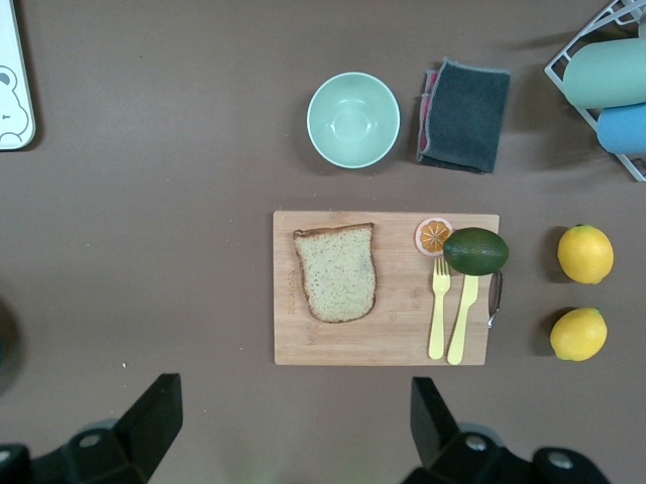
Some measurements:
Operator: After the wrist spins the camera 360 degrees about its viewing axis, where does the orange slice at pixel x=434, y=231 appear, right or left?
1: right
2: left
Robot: 1
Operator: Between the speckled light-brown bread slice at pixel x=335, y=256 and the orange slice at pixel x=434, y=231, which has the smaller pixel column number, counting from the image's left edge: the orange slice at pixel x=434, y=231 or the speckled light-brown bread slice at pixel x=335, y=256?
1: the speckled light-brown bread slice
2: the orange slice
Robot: 1
